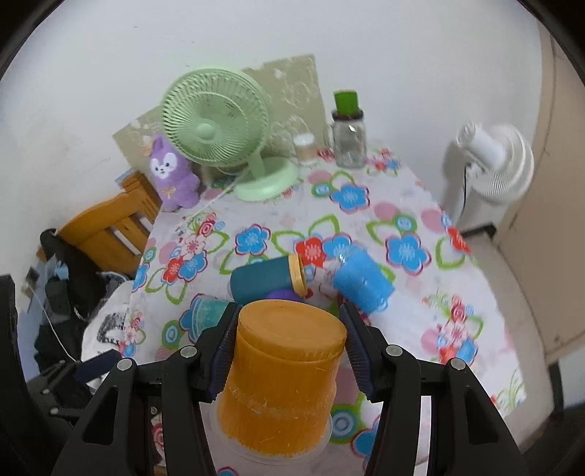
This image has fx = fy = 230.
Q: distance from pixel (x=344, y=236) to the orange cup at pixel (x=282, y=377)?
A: approximately 337mm
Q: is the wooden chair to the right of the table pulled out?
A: The wooden chair is on the left side of the table, not the right.
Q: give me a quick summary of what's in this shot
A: A black gripper is around an orange cup over a floral-covered table that also has a green fan, a purple plush toy, a jar and some blue and teal objects on it, with a white fan off to the right.
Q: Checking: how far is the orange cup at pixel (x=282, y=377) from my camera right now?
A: approximately 80mm
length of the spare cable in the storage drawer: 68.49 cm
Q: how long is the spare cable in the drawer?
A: The spare cable is 68.49 cm long.
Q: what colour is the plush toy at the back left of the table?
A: The plush toy is purple.
